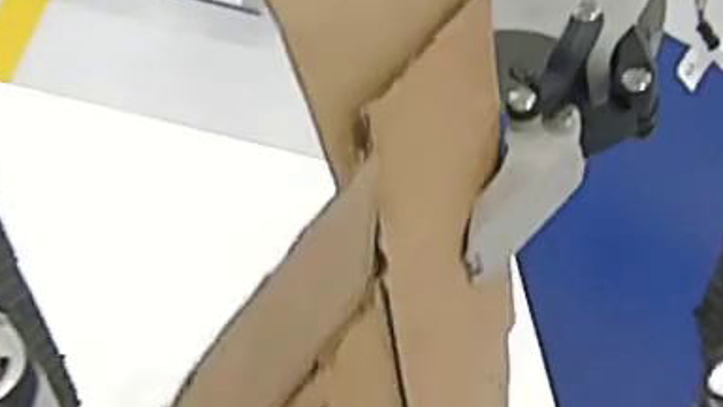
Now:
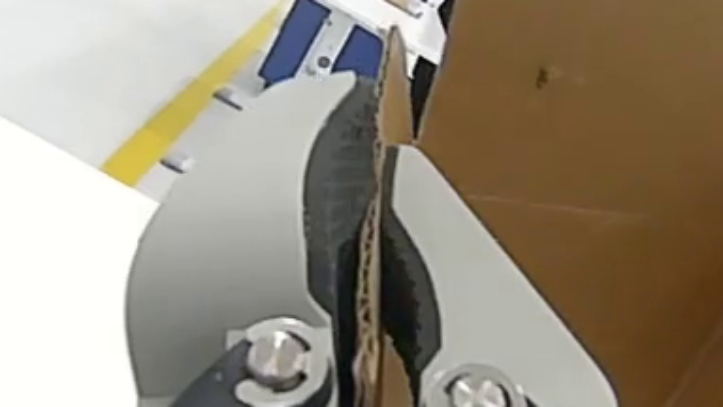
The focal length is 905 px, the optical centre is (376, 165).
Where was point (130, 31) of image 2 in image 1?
out of view
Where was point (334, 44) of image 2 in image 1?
out of view
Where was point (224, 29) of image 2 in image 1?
out of view
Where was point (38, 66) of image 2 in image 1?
out of view
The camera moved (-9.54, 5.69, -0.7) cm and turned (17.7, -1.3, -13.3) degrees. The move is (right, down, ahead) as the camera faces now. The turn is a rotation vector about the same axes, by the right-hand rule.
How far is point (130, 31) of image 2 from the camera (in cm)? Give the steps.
In image 1: out of view, so can't triangulate
Depth: about 319.1 cm
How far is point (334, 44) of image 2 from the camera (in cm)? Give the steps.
In image 1: out of view, so can't triangulate
Depth: about 240.4 cm
